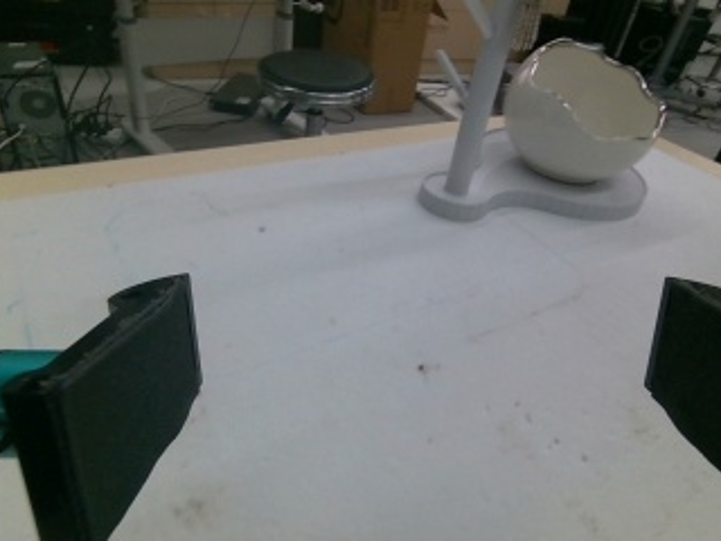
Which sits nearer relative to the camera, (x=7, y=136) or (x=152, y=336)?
(x=152, y=336)

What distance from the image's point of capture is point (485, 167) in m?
0.444

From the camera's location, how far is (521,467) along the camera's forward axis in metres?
0.221

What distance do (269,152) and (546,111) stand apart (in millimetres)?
260

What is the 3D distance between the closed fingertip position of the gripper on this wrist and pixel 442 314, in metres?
0.190

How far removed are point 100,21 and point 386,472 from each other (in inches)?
103.68

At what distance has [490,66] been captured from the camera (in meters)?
0.337

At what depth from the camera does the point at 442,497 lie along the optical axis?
0.206 m

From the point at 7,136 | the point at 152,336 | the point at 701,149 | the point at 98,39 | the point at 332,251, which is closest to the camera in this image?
the point at 152,336

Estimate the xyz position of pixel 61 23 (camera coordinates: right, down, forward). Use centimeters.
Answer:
(-131.8, -109.2, 218.3)

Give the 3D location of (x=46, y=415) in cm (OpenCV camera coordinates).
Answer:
(-3.5, 1.6, 5.5)

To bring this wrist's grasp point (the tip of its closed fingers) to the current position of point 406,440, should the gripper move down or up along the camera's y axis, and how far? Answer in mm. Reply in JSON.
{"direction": "down", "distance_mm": 71}

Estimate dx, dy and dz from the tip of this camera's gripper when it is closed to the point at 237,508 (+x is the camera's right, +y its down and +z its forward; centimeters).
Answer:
(-6.1, 8.6, 7.9)

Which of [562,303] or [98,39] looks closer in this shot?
[562,303]

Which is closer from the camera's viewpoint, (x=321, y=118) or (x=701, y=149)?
(x=321, y=118)

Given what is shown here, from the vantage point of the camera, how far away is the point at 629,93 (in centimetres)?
44.9

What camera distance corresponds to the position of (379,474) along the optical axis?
0.691 feet

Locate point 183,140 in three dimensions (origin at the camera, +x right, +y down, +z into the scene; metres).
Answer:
(-0.673, -0.495, 1.881)

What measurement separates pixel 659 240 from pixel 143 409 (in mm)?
444

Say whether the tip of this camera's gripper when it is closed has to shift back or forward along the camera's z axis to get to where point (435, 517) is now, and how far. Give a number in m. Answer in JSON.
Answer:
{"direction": "forward", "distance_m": 0.086}

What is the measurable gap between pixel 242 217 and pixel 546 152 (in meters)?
0.262

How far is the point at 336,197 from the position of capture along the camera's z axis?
1.295 feet

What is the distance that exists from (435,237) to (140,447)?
312mm

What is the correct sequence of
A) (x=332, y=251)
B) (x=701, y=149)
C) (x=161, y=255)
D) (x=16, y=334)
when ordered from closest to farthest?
1. (x=16, y=334)
2. (x=161, y=255)
3. (x=332, y=251)
4. (x=701, y=149)

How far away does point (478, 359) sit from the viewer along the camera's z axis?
0.273 meters

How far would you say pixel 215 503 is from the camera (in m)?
0.193

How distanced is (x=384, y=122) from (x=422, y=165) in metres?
1.941
